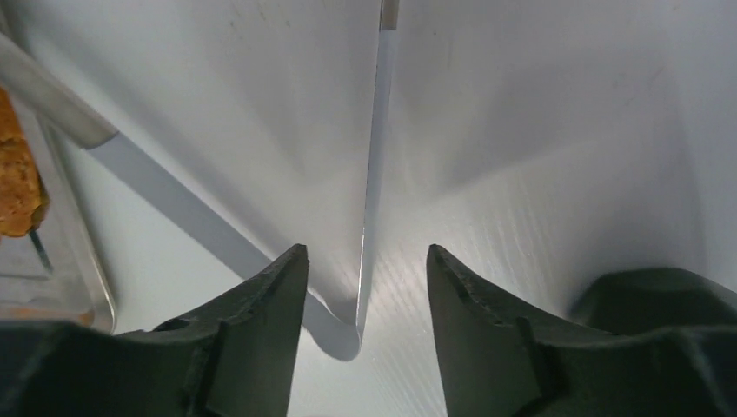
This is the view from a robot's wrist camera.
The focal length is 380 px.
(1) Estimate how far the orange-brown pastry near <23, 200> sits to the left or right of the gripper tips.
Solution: 17.0 centimetres left
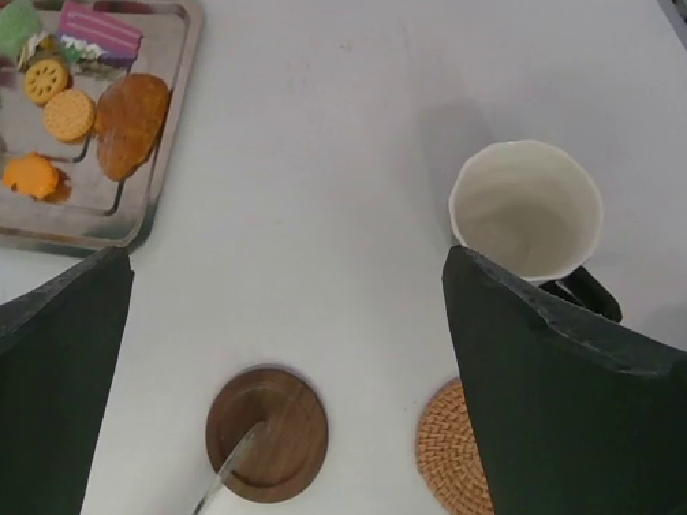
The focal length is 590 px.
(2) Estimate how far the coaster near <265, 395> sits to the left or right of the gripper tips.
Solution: 1.8 centimetres left
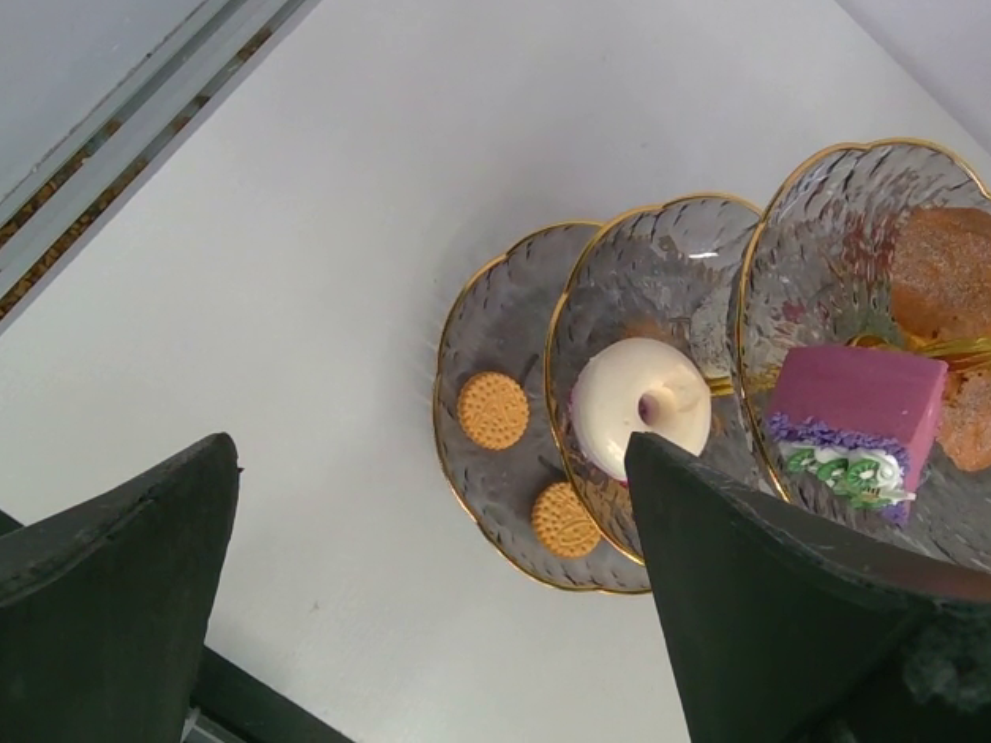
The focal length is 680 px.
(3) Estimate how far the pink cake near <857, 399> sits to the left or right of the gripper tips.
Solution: 13.3 centimetres right
